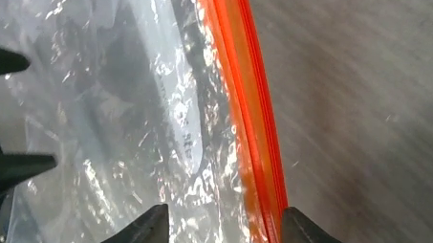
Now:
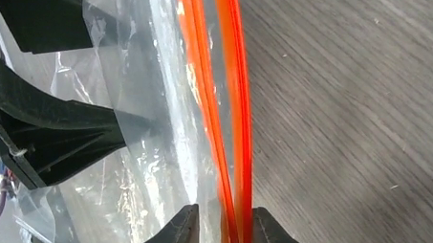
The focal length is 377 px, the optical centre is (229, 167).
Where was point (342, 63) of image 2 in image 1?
hidden
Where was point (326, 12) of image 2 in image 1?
hidden
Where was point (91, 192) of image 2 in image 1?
[54, 197]
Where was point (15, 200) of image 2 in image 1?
out of view
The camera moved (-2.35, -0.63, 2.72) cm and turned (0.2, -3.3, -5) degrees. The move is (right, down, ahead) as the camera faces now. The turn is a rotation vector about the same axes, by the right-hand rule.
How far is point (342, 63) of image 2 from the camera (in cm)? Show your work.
Match in image 1: hidden, so can't triangulate
Estimated depth ≈ 15.8 cm
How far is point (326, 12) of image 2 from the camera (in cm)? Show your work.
Match in image 1: hidden, so can't triangulate
Estimated depth ≈ 16.2 cm
